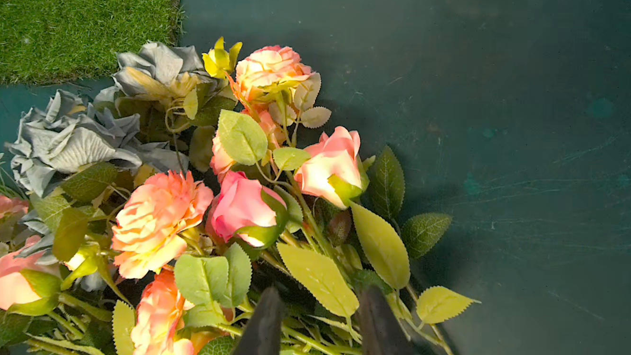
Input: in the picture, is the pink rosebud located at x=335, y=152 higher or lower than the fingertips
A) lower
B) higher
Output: B
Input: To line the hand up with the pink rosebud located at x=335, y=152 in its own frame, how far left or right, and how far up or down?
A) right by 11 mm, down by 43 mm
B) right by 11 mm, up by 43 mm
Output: A
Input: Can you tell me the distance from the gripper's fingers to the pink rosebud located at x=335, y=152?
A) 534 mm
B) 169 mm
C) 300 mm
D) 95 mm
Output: B
